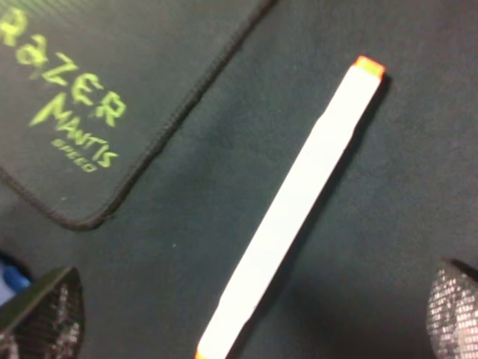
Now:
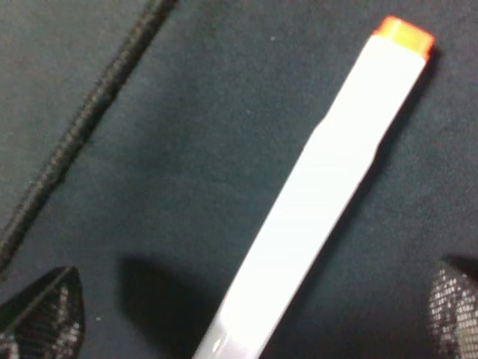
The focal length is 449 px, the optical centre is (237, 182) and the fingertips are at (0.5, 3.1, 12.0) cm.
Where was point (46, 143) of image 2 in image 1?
[156, 127]
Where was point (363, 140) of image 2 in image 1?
[342, 131]
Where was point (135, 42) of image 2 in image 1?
[215, 67]
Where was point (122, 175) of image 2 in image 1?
[199, 148]
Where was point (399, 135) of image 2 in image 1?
[367, 126]
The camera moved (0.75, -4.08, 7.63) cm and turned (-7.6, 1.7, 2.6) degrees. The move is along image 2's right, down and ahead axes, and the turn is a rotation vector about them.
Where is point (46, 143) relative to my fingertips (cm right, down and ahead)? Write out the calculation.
Match in image 1: (156, 127)
Lens distortion: small
Without the rotation = (156, 127) rotated by (7.6, -1.7, -2.6) degrees = (136, 69)
Parallax in x = 136 − 46 = 90 px
Pixels from centre = 136 − 237 = -101 px
Depth = (focal length × move right − pixels from centre × move ahead) ÷ parallax = (449 × 0.75 − (-101) × 7.63) ÷ 90 = (336.75 − (-770.63)) ÷ 90 = 1107.38 ÷ 90 = 12.3 cm
Right of the camera = (x − centre x) × depth ÷ focal length = (46 − 237) × 12.3 ÷ 449 = -5.2 cm
Down from the camera = (y − centre y) × depth ÷ focal length = (143 − 182) × 12.3 ÷ 449 = -1.1 cm
Offset = (right, down, depth) − fingertips = (-5.2, -1.1, 12.3) − (0.5, 3.1, 12.0) = (-5.7, -4.2, 0.3) cm
Would closing now pinch that exact spot? no
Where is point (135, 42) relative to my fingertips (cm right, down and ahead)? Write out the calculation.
Match in image 1: (215, 67)
Lens distortion: small
Without the rotation = (215, 67) rotated by (7.6, -1.7, -2.6) degrees = (193, 2)
Parallax in x = 193 − 135 = 58 px
Pixels from centre = 193 − 237 = -44 px
Depth = (focal length × move right − pixels from centre × move ahead) ÷ parallax = (449 × 0.75 − (-44) × 7.63) ÷ 58 = (336.75 − (-335.72)) ÷ 58 = 672.47 ÷ 58 = 11.6 cm
Right of the camera = (x − centre x) × depth ÷ focal length = (135 − 237) × 11.6 ÷ 449 = -2.6 cm
Down from the camera = (y − centre y) × depth ÷ focal length = (42 − 182) × 11.6 ÷ 449 = -3.6 cm
Offset = (right, down, depth) − fingertips = (-2.6, -3.6, 11.6) − (0.5, 3.1, 12.0) = (-3.1, -6.7, -0.4) cm
Would closing now pinch that exact spot? no
